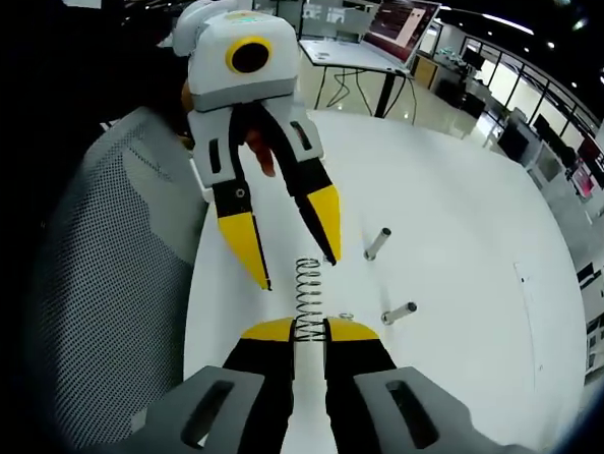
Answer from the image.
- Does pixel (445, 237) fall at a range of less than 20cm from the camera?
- No
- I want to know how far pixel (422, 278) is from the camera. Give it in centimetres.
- Somewhere near 25.7cm.
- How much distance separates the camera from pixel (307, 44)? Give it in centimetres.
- It's about 52.2cm away.
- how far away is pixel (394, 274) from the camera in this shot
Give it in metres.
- 0.259m, roughly.
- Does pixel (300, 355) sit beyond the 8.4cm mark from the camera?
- Yes
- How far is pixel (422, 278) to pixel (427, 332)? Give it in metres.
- approx 0.076m
